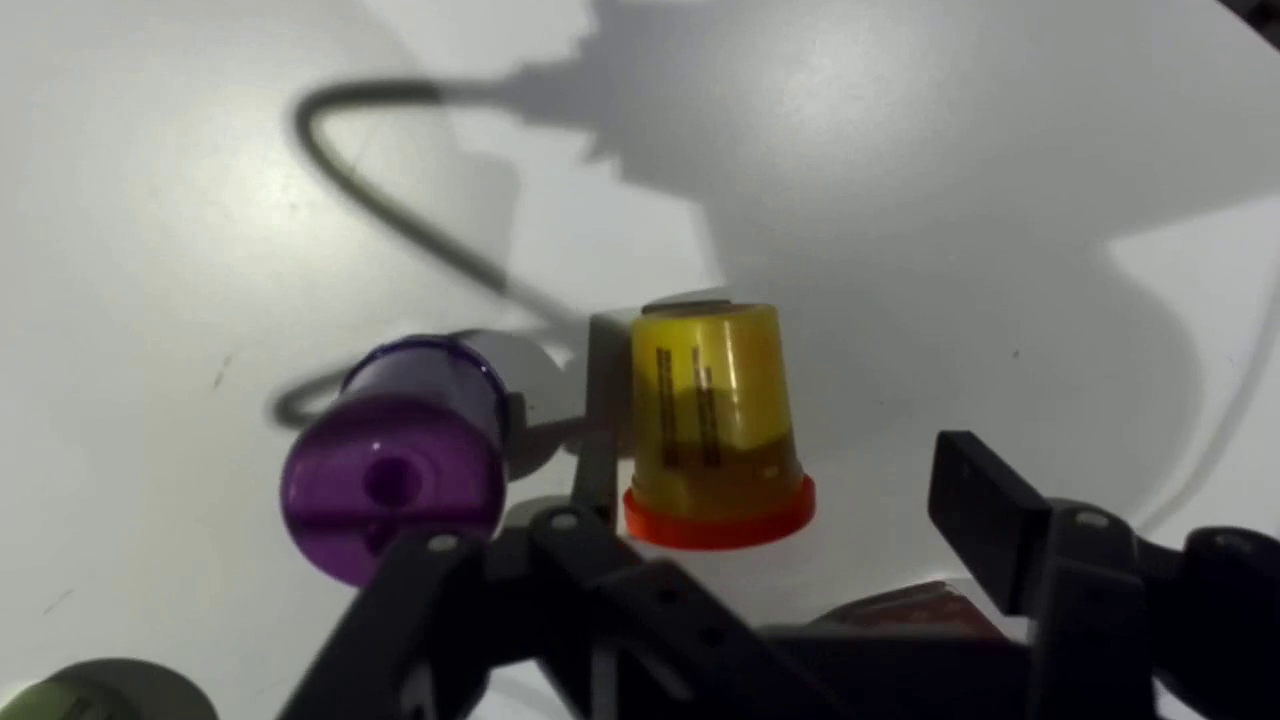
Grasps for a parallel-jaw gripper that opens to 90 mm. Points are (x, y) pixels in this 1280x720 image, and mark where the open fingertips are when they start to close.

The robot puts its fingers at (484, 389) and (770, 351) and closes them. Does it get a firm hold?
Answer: No

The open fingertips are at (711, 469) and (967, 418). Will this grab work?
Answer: No

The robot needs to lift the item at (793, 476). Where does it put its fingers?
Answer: [[584, 419], [820, 390]]

